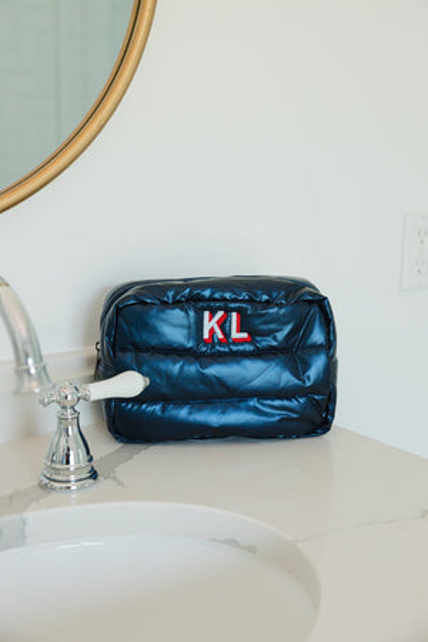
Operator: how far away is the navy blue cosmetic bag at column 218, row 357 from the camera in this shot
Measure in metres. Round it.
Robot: 1.10 m
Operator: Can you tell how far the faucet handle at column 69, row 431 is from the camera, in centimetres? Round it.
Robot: 103 cm
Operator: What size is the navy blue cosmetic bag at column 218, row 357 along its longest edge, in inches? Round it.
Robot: 9 in
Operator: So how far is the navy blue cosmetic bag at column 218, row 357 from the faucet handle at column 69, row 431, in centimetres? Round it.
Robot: 17 cm
